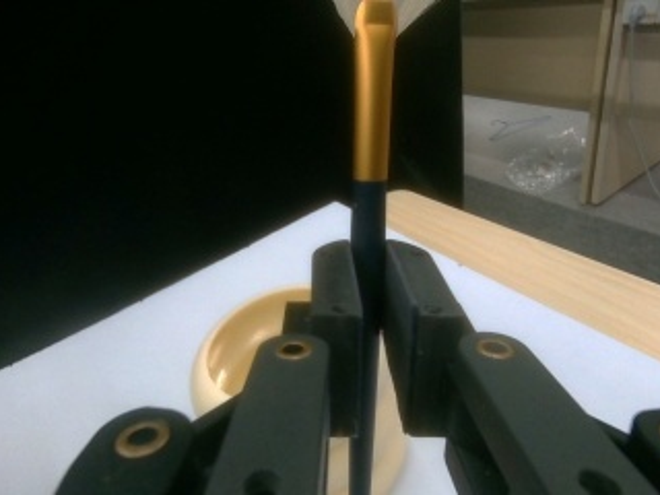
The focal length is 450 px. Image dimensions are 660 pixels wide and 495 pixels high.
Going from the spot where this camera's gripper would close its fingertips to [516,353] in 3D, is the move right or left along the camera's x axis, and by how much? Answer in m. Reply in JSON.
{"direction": "right", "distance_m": 0.021}

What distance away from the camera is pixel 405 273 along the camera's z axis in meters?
0.087

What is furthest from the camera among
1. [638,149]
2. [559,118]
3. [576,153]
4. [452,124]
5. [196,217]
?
[559,118]

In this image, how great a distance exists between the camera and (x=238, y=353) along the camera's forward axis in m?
0.243

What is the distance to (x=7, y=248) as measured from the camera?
1.727ft

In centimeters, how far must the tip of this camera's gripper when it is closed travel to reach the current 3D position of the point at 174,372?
29.3

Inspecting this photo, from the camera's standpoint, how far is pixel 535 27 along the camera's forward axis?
4.644ft

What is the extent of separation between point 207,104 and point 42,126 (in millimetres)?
204

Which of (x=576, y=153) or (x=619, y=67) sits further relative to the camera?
(x=576, y=153)

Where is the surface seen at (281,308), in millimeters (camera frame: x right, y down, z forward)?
(-28, 35, 259)

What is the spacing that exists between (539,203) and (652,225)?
0.352 meters

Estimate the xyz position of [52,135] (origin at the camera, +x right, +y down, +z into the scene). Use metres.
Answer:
(-0.325, -0.132, 0.518)

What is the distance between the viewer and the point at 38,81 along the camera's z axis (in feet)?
1.612

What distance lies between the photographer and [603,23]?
1.252m

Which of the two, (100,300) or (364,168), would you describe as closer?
(364,168)

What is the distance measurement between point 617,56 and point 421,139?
1.997 ft

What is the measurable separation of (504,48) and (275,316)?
158.1 centimetres

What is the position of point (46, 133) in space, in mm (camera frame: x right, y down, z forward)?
(-329, -133, 513)

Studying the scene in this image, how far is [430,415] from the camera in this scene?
0.078 metres

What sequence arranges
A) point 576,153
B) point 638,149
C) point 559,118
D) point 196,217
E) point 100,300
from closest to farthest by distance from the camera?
point 100,300, point 196,217, point 638,149, point 576,153, point 559,118

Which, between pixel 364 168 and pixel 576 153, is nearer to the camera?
pixel 364 168

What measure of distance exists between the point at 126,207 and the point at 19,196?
0.121 metres

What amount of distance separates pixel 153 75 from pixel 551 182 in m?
1.584

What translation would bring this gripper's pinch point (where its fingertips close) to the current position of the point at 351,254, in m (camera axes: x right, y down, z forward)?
(-0.003, -0.005, -0.017)

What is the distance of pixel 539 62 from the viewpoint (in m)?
1.458

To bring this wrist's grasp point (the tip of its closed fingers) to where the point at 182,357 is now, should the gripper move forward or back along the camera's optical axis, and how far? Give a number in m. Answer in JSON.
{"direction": "forward", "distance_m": 0.256}

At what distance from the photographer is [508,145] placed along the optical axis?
6.744ft
